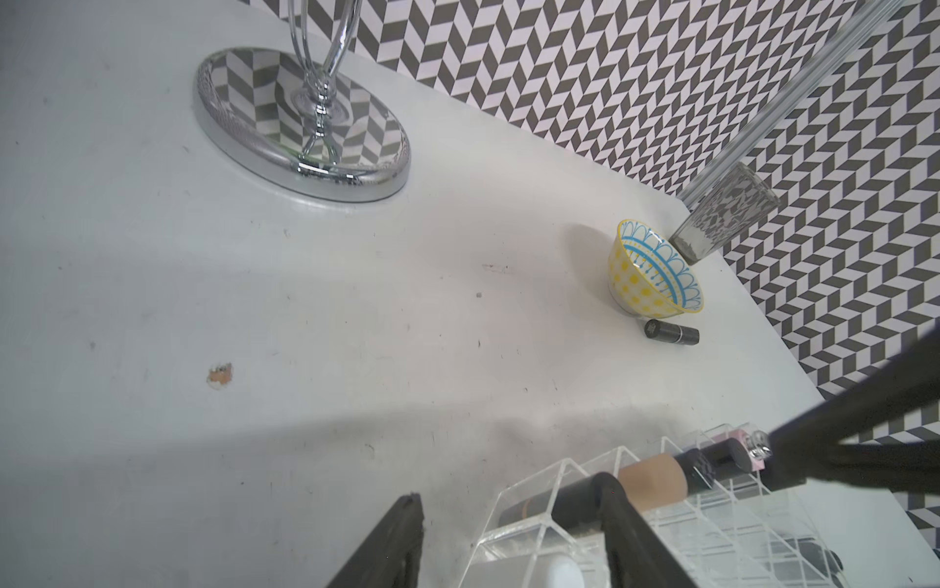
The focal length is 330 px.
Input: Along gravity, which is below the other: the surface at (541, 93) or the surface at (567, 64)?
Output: The surface at (541, 93).
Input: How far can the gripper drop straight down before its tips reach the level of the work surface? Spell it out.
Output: Nine centimetres.
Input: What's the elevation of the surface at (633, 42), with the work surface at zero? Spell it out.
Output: Sixteen centimetres.
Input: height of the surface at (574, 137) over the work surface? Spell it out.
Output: Two centimetres.
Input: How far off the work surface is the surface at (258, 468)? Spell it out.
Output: Zero centimetres.
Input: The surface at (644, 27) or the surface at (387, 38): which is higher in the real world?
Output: The surface at (644, 27).
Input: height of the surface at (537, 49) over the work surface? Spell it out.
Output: Nine centimetres.
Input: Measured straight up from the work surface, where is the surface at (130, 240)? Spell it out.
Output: Zero centimetres.
